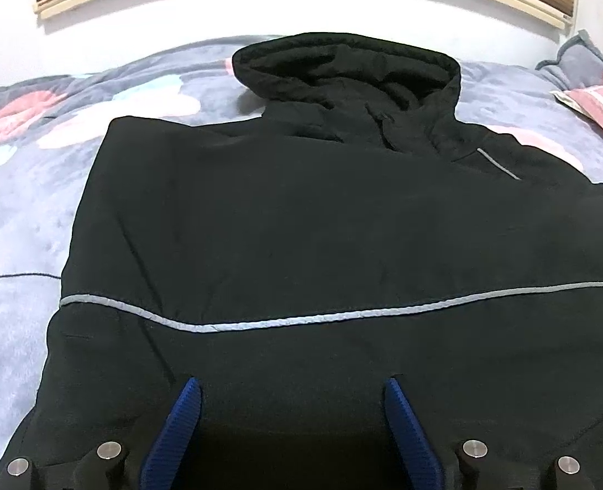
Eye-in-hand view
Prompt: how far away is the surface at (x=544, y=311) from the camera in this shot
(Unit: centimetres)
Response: approximately 14.4 cm

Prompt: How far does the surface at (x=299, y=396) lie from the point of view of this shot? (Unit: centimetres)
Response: approximately 11.4 cm

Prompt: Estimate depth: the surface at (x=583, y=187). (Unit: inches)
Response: approximately 10.1 in

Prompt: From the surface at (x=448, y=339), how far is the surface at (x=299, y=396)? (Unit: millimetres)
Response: approximately 69 mm

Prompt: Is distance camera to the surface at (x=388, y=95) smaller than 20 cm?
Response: no

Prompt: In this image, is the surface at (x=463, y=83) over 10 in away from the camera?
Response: yes

